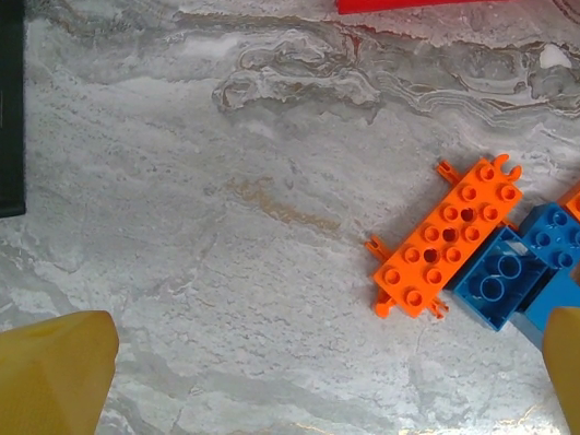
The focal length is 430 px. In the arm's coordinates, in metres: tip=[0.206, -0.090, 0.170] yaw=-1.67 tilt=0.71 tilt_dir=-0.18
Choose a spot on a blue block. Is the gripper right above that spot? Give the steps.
Blue block: at (502, 271)
Spot straight below the gripper: (309, 305)
Error right in the image ≈ 0.107 m
Error up in the image ≈ 0.018 m
Image right, in the arm's axes = (cos(yaw), sin(yaw)) = (cos(-1.67), sin(-1.67)) = (-0.099, -0.995)
Image up, in the arm's axes = (-sin(yaw), cos(yaw)) = (0.995, -0.099)
Move = error right × image right + error up × image up = 0.107 × (-0.099, -0.995) + 0.018 × (0.995, -0.099) = (0.007, -0.108) m
Target = tip + move = (0.206, -0.090) + (0.007, -0.108) = (0.213, -0.198) m
Length of the move = √(0.007² + (-0.108)²) = 0.108 m
Lined up (within 0.02 m)? 0.108 ≥ 0.02, so no
